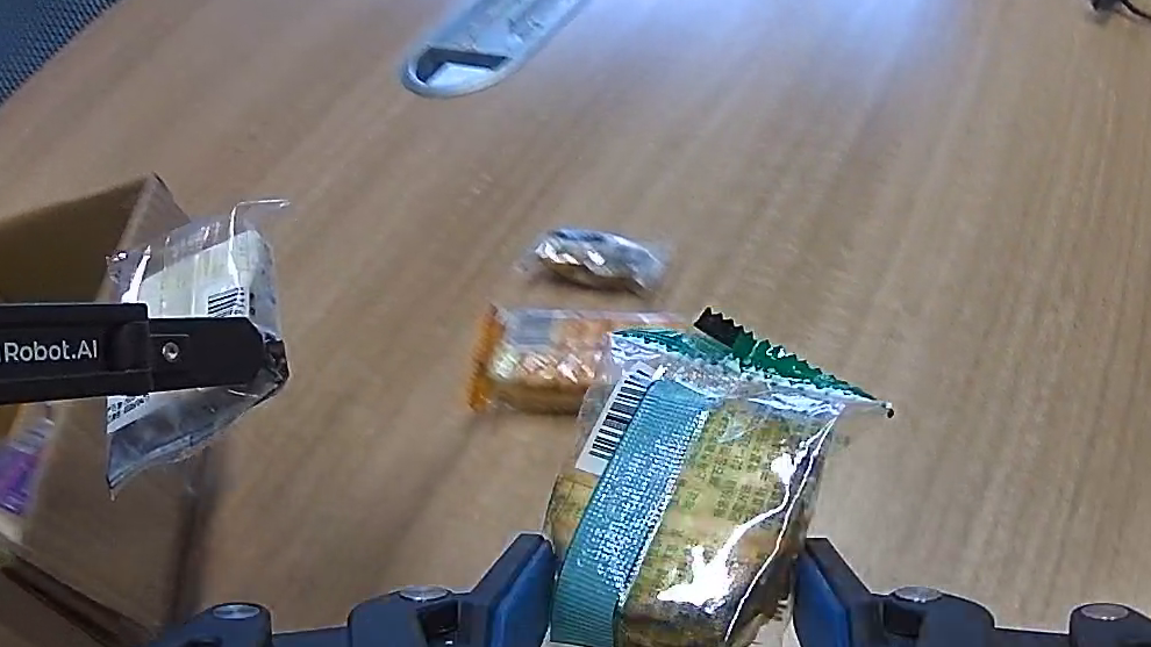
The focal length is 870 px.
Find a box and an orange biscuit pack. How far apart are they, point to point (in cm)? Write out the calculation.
Box: pixel (57, 244), depth ≈ 37.3 cm
Orange biscuit pack: pixel (534, 360), depth ≈ 35.0 cm
Difference in the image plane ≈ 27.5 cm
Depth difference = 37.3 - 35.0 = 2.3 cm
Straight-line distance = sqrt(difference in the image plane^2 + depth difference^2) = sqrt(27.5^2 + 2.3^2) = 27.6 cm
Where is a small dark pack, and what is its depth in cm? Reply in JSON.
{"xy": [598, 258], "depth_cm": 39.1}
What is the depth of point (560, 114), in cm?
49.5
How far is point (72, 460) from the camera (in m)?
0.271
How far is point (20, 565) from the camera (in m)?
0.234
